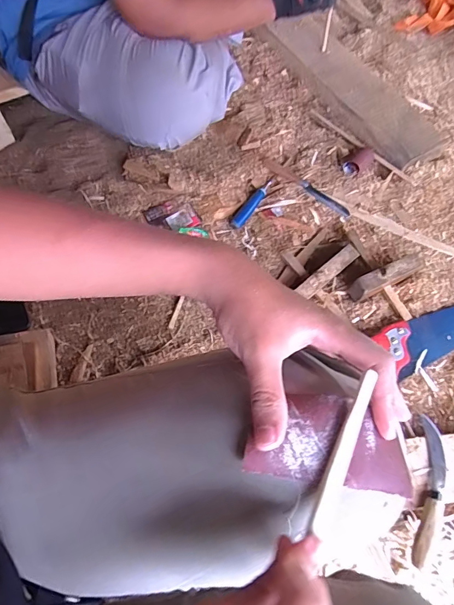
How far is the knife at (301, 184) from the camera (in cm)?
86.1
